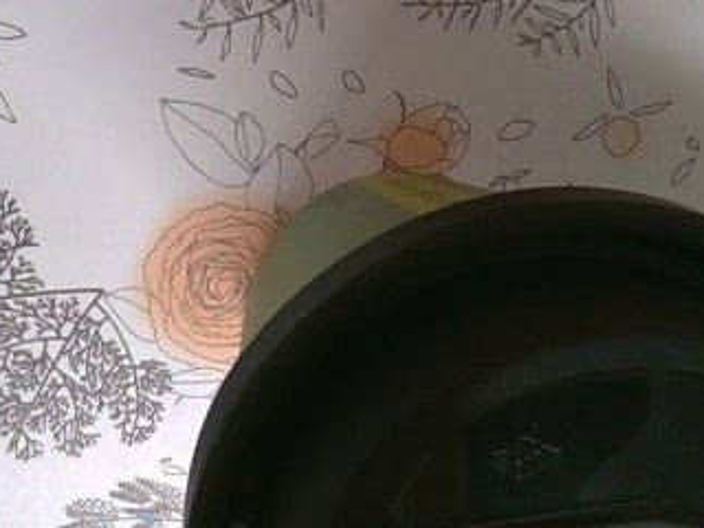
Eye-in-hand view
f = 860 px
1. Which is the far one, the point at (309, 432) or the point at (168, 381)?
The point at (168, 381) sits farther back.
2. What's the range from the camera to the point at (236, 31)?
About 18.6 cm from the camera.
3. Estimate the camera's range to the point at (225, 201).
19.5 cm, roughly.
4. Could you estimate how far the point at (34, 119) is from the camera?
Looks like 18.4 cm.
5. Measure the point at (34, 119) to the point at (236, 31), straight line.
My estimate is 4.8 cm.
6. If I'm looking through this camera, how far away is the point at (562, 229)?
9.4 cm from the camera.
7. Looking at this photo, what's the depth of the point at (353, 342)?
Roughly 9.3 cm.
